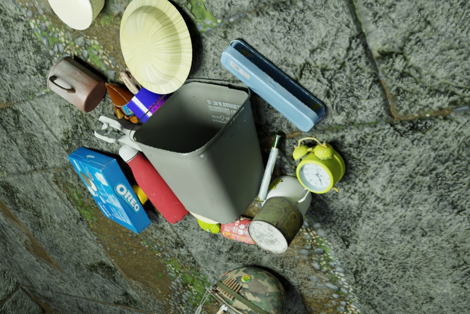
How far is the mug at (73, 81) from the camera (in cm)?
111.7
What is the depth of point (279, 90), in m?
0.847
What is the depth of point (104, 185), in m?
1.364
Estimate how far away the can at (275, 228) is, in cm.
97.9
